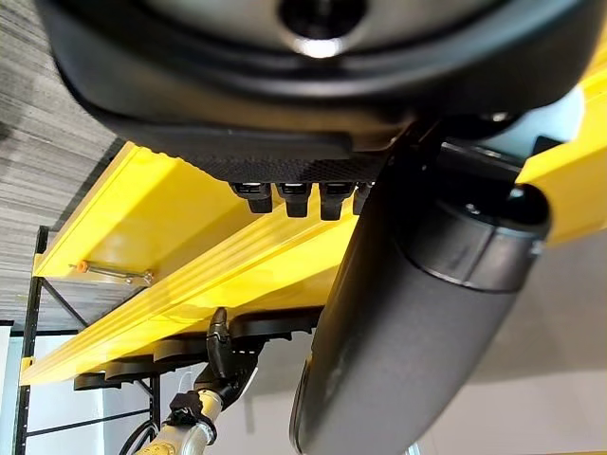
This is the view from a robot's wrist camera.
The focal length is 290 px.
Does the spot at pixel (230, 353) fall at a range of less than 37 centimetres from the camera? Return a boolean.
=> false
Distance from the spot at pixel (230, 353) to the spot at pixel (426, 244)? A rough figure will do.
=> 51 centimetres
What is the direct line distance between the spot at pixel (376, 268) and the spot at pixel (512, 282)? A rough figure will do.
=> 3 centimetres
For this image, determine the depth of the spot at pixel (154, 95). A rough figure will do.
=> 5 centimetres
